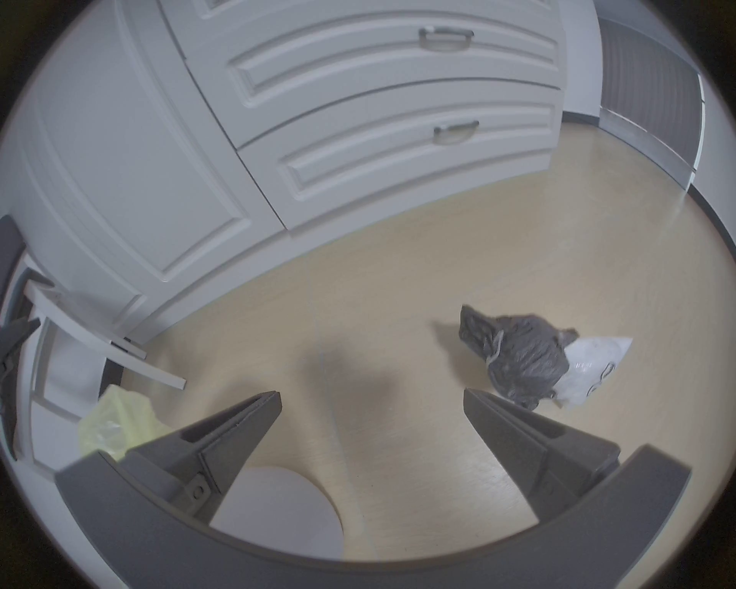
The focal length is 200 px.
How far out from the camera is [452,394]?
0.229 m

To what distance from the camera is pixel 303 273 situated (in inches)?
16.77

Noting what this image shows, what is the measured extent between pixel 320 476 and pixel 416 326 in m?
0.258

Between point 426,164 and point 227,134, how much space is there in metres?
0.373

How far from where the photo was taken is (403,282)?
34.5 centimetres

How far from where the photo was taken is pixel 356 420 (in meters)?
0.243

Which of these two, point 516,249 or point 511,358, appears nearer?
point 511,358

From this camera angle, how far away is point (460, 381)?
0.768ft

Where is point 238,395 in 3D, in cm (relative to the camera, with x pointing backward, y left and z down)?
(-30.3, 23.9, 18.5)

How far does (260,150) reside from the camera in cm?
25.8

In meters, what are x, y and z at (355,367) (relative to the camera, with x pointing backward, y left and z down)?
(-0.285, 0.018, 0.107)

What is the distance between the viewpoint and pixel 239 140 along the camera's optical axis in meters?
0.232

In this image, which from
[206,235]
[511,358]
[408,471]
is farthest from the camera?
[206,235]

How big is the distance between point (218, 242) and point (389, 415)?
0.454 m

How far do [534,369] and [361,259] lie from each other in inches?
13.39

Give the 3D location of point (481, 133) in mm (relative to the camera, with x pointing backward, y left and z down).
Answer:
(-320, -247, -351)

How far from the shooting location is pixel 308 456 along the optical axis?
0.227 m

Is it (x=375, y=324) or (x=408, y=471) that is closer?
(x=408, y=471)

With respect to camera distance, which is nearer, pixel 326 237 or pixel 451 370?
pixel 451 370

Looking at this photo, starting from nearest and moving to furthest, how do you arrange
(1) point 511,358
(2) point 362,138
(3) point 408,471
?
1. (1) point 511,358
2. (3) point 408,471
3. (2) point 362,138

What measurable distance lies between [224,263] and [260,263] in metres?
0.088

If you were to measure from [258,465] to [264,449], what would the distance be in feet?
0.103

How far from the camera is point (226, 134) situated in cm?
21.5
